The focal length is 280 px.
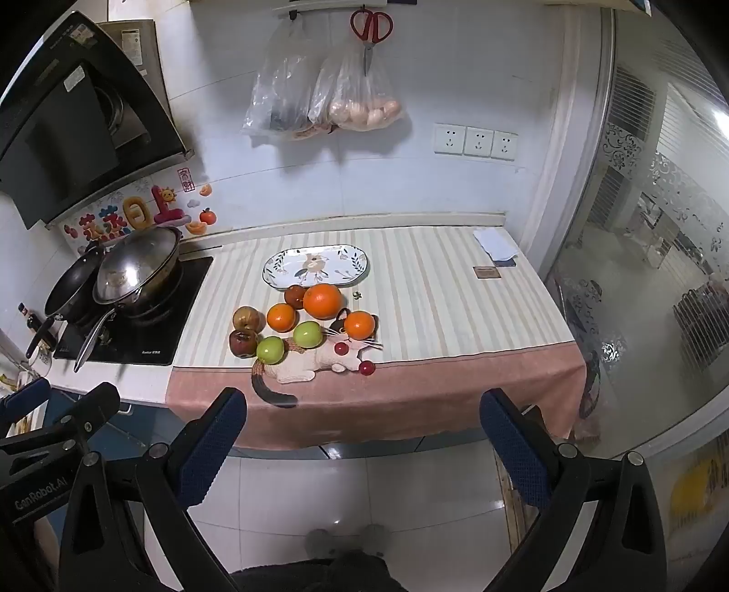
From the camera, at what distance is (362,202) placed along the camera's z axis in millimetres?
808

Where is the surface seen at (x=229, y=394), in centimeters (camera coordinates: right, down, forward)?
(-5.4, 3.5, 10.2)

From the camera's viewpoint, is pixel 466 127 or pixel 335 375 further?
pixel 466 127

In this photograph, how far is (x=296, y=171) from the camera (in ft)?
2.335

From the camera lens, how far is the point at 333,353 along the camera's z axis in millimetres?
575

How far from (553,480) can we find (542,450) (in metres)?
0.013

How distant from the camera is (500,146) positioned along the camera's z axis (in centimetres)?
65.3

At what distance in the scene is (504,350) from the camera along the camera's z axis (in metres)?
0.560

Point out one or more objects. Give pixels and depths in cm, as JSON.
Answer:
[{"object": "brownish fruit", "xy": [246, 318], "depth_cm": 57.8}, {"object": "empty oval plate", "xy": [317, 264], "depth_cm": 74.8}, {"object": "striped cloth", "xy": [433, 292], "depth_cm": 67.7}, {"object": "red apple", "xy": [243, 342], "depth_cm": 53.8}, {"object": "cat-shaped mat", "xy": [315, 360], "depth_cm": 56.4}]

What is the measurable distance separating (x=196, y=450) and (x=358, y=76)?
0.685 metres

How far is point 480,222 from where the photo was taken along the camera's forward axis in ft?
2.822

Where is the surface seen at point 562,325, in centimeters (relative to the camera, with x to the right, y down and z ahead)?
(51.5, 4.1, 59.1)

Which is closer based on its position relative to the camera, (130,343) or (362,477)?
(130,343)

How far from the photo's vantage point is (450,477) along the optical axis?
1023 mm

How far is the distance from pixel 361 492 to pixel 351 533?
0.636ft

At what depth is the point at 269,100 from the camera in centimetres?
44.9

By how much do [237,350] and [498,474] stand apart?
1188 mm

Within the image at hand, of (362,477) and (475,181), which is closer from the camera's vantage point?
(475,181)
